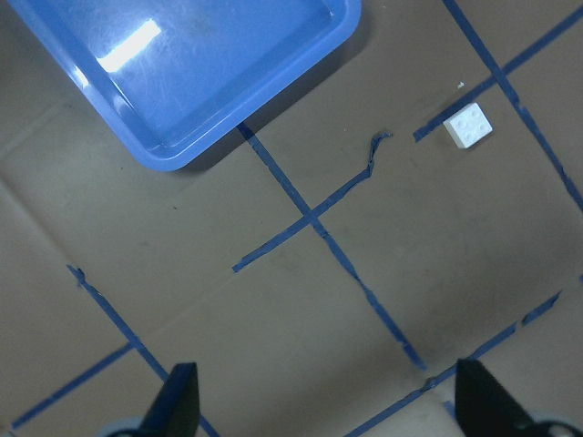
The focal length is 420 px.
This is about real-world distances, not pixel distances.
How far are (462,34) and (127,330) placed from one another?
47.4 centimetres

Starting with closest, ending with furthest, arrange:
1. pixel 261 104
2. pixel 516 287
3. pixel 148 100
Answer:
pixel 261 104
pixel 148 100
pixel 516 287

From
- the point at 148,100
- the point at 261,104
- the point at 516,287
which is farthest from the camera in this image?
the point at 516,287

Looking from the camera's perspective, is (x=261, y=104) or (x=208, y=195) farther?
(x=208, y=195)

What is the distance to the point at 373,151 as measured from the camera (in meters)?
0.440

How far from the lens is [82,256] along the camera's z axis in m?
0.457

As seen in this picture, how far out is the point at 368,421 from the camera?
1.596 feet

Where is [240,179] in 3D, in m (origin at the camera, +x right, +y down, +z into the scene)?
(-0.060, -0.038, 0.445)

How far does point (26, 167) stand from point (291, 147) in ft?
0.919

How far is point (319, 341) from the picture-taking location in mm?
472

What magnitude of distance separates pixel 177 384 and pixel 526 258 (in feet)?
1.437

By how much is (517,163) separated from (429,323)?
0.646ft

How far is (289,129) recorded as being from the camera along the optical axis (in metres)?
0.437

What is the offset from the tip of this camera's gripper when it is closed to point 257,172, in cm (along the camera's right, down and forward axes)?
(-5.3, -10.5, 28.4)

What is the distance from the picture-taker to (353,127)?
43.7 centimetres

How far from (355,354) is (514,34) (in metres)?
0.377

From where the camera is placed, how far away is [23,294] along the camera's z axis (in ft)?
1.520

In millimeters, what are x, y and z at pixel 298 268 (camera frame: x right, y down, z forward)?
(1, 57, 459)

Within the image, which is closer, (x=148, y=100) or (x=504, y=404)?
(x=504, y=404)

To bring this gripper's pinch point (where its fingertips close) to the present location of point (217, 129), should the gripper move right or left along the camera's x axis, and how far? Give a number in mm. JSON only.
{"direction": "left", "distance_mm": 88}

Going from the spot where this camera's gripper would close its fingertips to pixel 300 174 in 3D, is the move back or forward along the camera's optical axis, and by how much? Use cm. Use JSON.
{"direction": "forward", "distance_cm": 28.5}

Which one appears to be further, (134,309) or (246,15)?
(134,309)

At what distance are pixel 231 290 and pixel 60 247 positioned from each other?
0.627ft

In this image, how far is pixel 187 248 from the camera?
17.94 inches

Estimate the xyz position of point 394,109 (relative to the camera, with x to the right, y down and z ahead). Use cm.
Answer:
(10.1, -10.9, 43.5)

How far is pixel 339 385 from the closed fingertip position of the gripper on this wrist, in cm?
34.9

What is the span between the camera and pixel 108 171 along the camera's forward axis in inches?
17.48
